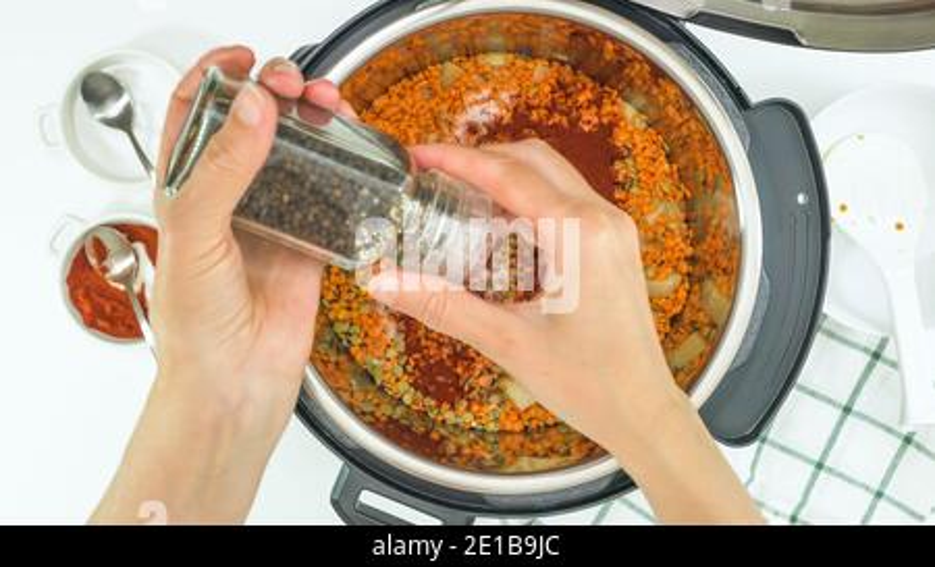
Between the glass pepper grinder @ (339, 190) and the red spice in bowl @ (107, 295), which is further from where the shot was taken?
The red spice in bowl is further away.
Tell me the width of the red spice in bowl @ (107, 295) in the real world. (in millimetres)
Probably around 59 millimeters.
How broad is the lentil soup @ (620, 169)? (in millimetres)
235 millimeters, roughly.
